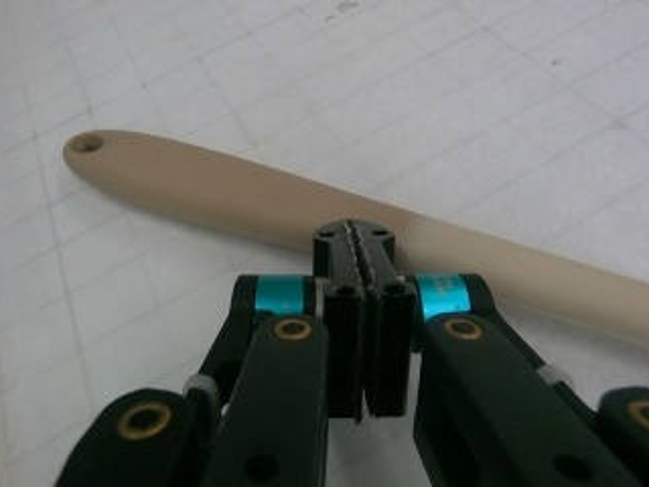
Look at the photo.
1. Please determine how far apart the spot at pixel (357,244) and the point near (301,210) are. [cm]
2.3 cm
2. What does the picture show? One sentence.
A black robot gripper with its jaws closed is in front of a long beige handle-like object lying on a white surface with faint grid lines.
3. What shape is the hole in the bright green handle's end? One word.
Beige
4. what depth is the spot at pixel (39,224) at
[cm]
Around 14.4 cm.
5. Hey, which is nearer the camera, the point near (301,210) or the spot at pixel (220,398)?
The spot at pixel (220,398) is in front.
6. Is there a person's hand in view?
No, there is no hand in view.
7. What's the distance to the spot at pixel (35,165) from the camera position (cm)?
The spot at pixel (35,165) sits about 15.9 cm away.
